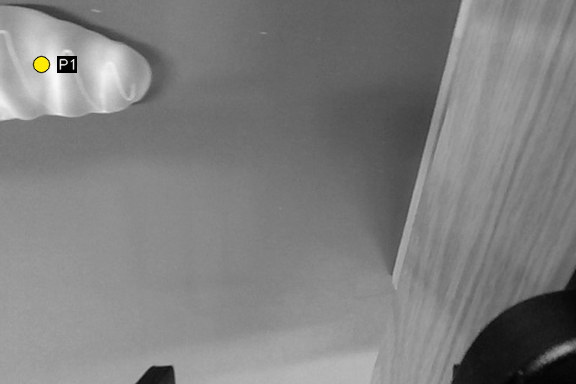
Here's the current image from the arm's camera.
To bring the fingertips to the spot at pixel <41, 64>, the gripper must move 149mm to the left, 110mm up and 104mm forward.
